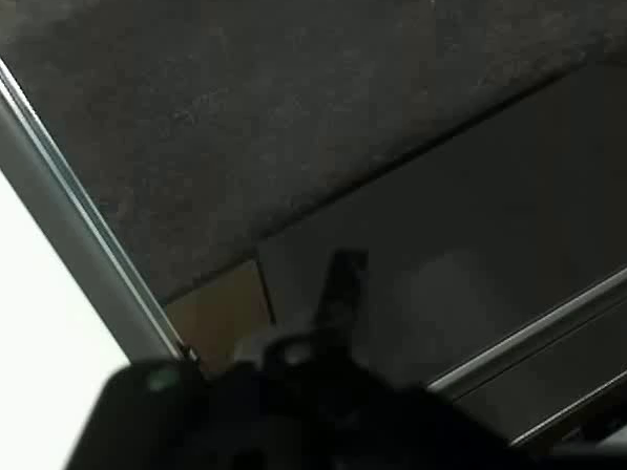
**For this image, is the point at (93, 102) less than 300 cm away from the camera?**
yes

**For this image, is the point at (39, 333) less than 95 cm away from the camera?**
yes

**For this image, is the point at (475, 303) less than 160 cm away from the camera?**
yes

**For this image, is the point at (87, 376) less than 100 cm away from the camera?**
yes

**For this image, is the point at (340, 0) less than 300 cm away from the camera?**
yes

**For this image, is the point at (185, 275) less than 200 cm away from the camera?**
yes

